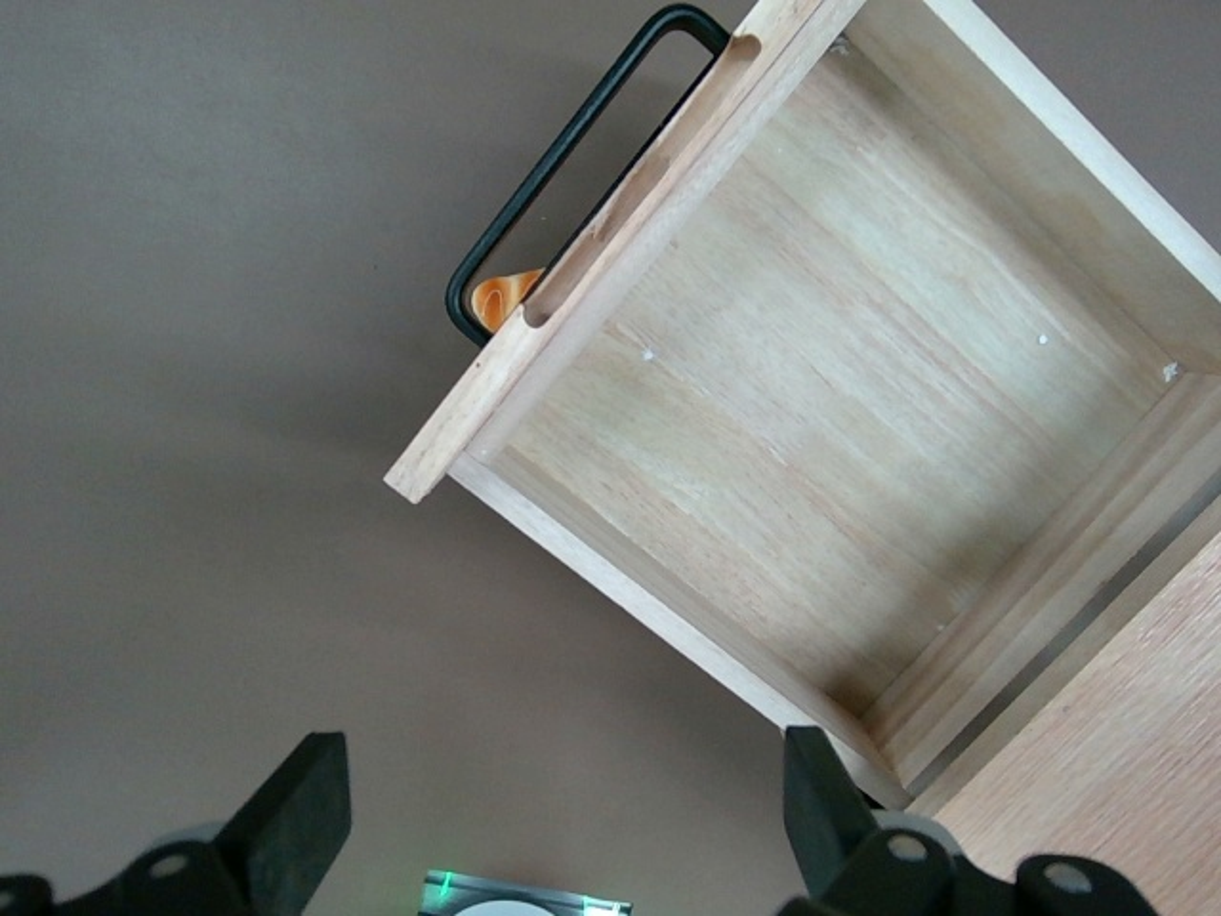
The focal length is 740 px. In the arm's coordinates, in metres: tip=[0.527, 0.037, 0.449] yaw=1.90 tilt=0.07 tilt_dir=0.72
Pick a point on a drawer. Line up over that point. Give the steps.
Drawer: pixel (842, 401)
Going straight down, the gripper lands at: (579, 465)
Error right in the picture ≈ 0.141 m
Error up in the picture ≈ 0.032 m
Picture right, in the arm's axes = (cos(yaw), sin(yaw)) = (cos(1.90), sin(1.90)) = (-0.323, 0.946)
Picture up, in the arm's axes = (-sin(yaw), cos(yaw)) = (-0.946, -0.323)
Move = error right × picture right + error up × picture up = 0.141 × (-0.323, 0.946) + 0.032 × (-0.946, -0.323) = (-0.076, 0.123) m
New position = tip + move = (0.527, 0.037) + (-0.076, 0.123) = (0.451, 0.160) m
Length of the move = √((-0.076)² + 0.123²) = 0.145 m
Lined up already (within 0.02 m)? 0.145 ≥ 0.02, so no
